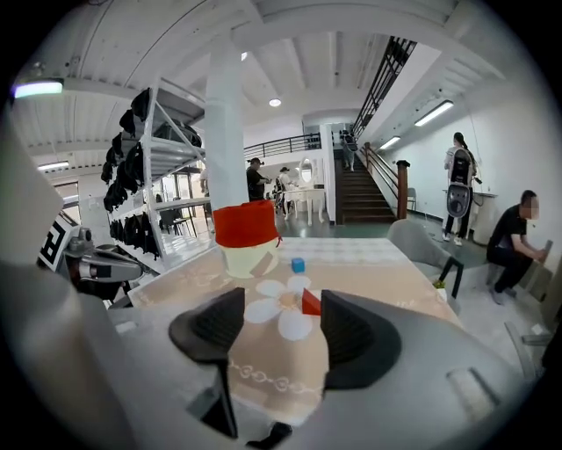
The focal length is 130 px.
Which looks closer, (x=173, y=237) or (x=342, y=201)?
(x=173, y=237)

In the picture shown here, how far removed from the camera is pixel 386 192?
2.856 meters

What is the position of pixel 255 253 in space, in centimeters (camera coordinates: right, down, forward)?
(-6.8, 7.4, 33.6)

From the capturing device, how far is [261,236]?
339mm

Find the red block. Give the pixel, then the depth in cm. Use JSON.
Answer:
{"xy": [309, 302], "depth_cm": 21.6}

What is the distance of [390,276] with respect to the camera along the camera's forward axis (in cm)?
27.0

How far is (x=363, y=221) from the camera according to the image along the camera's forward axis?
262.6 centimetres

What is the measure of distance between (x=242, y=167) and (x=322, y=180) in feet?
8.756

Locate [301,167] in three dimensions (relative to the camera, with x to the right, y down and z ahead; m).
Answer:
(0.503, -1.494, 3.250)

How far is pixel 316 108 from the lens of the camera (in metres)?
4.529

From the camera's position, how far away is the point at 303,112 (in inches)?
188.09

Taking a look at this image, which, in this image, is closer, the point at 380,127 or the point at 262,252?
the point at 262,252

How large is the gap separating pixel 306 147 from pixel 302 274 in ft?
21.033

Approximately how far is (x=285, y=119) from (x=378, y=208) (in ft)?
18.223

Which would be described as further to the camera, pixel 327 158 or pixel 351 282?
pixel 327 158

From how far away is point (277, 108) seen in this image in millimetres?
4793

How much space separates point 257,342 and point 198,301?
176mm

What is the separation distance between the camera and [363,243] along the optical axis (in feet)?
1.622
